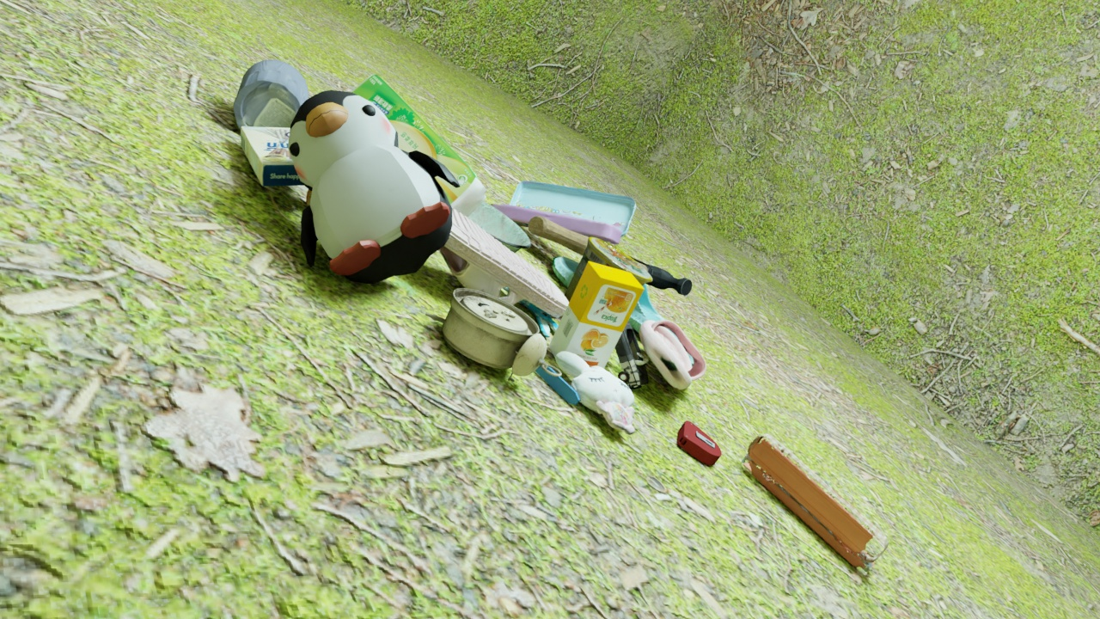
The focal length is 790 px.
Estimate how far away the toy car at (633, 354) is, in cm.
97.8
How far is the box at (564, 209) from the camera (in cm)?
127.5
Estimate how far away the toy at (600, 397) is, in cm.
84.5
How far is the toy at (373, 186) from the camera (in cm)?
77.2
